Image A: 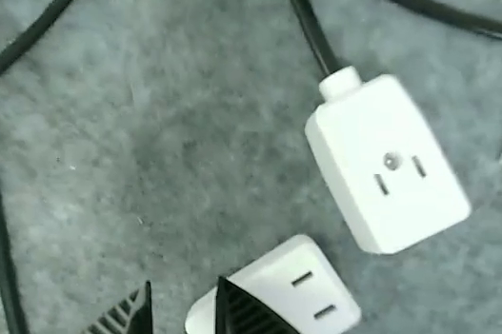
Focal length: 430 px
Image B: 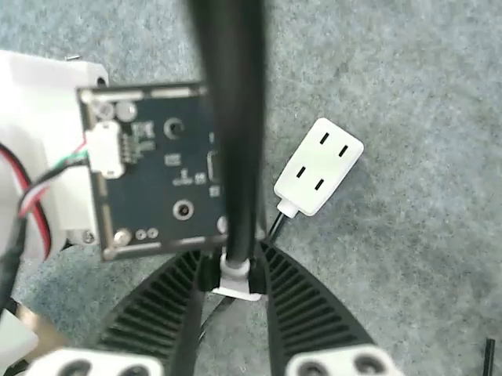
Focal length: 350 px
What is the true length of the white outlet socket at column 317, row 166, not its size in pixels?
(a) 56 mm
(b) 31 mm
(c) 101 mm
(a)
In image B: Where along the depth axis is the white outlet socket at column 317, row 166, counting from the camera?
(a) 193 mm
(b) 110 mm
(a)
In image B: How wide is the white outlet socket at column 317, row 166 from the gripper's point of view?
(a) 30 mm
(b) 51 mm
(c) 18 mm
(a)
